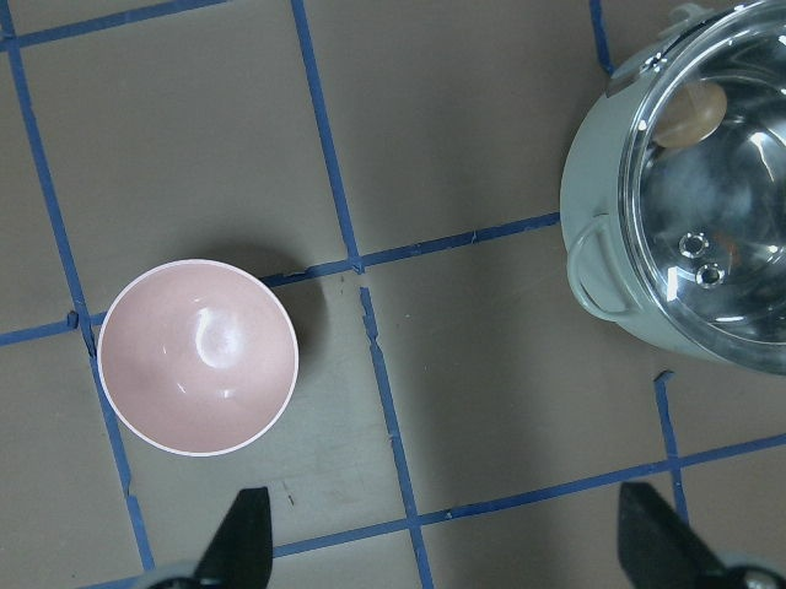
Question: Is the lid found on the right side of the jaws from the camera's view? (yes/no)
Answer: yes

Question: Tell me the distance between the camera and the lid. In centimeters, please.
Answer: around 45.3 centimetres

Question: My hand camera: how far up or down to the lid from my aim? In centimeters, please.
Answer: 11.3 centimetres up

